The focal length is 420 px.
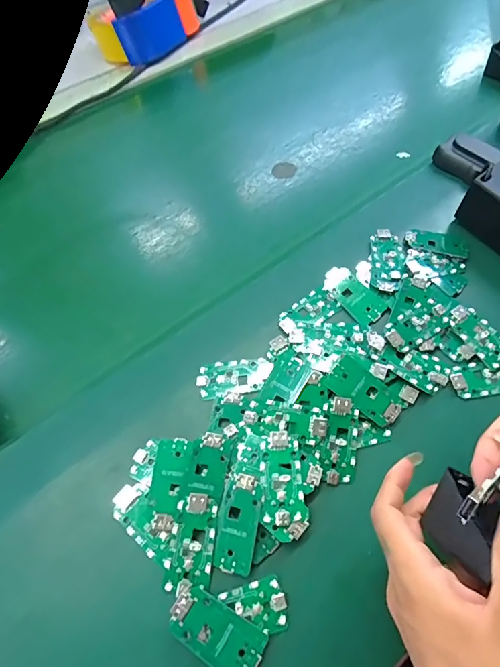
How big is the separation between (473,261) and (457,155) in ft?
0.45

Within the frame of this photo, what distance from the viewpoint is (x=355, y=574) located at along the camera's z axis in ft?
0.97

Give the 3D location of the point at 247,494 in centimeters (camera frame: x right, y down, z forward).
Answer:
(0.1, 11.5, 30.7)

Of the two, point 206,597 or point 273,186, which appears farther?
point 273,186

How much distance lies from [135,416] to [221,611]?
15.7 cm

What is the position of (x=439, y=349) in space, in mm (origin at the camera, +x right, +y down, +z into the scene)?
(170, 15, 357)

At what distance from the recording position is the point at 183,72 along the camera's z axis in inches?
26.75

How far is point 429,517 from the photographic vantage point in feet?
0.82

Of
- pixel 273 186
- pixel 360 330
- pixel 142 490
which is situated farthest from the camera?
pixel 273 186

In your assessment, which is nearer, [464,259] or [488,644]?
[488,644]

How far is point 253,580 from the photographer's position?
0.30 m

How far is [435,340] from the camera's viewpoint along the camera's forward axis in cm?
35.7

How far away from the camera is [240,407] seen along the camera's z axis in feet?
1.15

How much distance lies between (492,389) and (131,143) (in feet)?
2.02

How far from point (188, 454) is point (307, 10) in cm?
79.7

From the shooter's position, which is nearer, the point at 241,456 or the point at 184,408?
the point at 241,456

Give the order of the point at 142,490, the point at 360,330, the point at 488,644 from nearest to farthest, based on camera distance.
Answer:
the point at 488,644 → the point at 142,490 → the point at 360,330

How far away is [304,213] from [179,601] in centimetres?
37.3

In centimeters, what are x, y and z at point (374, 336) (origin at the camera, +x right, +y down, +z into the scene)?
(11.0, 0.3, 35.8)

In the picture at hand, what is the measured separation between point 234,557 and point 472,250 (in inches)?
13.97

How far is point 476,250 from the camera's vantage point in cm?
40.7

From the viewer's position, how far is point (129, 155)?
2.217ft

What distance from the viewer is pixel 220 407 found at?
1.156 ft
